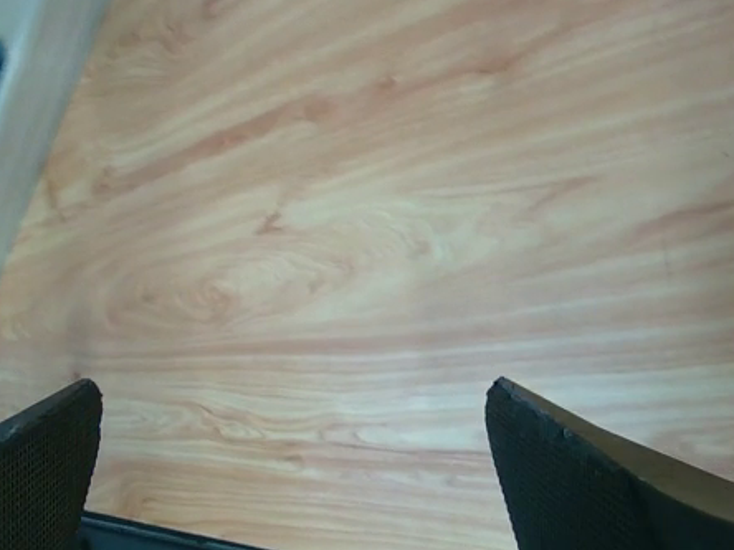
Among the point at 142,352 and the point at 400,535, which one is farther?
the point at 142,352

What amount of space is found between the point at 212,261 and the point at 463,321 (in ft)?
0.61

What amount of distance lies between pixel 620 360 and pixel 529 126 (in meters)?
0.11

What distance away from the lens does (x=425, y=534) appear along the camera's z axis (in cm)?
32.7

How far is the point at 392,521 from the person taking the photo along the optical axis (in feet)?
1.11

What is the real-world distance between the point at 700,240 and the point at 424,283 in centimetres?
12.2

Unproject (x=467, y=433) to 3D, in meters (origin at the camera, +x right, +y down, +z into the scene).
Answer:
(0.048, 0.077, 0.314)

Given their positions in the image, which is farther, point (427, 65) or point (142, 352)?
point (142, 352)

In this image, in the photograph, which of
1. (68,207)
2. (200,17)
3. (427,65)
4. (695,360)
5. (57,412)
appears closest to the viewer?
(57,412)

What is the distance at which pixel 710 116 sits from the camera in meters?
0.26

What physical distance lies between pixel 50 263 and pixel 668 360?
0.50m

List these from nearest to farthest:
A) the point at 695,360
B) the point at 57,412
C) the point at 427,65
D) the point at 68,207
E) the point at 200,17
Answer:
the point at 57,412, the point at 695,360, the point at 427,65, the point at 200,17, the point at 68,207

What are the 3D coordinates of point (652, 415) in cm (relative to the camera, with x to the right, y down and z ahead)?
(11.4, 5.6, 26.6)

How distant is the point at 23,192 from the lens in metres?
0.58

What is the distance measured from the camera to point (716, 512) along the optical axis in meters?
0.07

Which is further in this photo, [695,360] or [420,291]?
[420,291]

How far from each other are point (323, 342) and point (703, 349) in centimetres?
18.9

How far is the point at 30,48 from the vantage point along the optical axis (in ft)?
1.62

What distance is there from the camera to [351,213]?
0.35 m

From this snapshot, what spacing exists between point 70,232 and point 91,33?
0.543 ft

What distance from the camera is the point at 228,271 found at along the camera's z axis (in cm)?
41.2

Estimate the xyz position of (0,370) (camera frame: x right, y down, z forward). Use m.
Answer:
(-0.378, 0.099, 0.620)

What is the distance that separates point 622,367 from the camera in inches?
10.74
